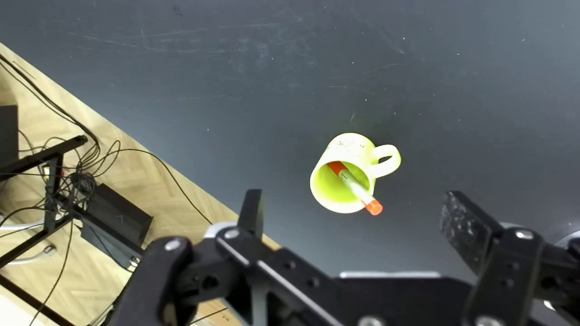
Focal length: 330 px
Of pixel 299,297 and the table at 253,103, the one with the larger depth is the table at 253,103.
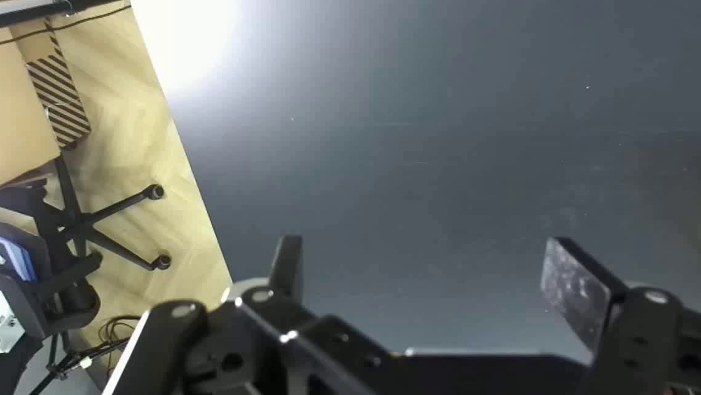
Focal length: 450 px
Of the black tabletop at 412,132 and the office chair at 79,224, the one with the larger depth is the office chair.
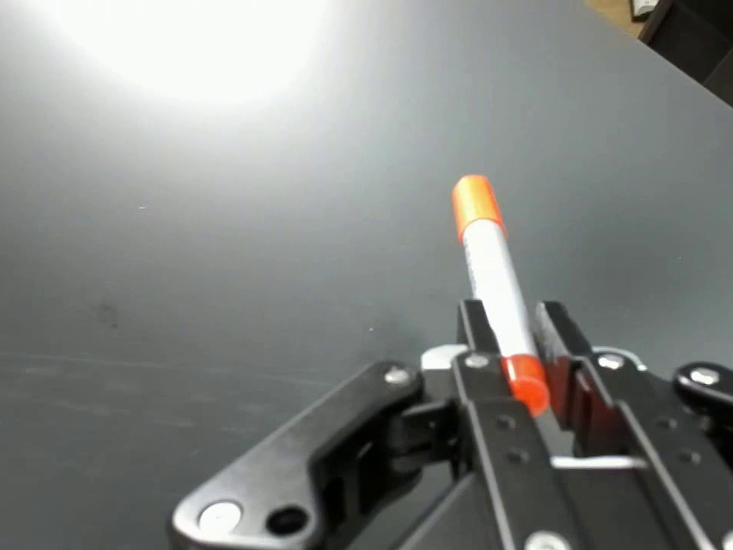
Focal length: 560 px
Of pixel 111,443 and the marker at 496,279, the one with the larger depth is pixel 111,443.
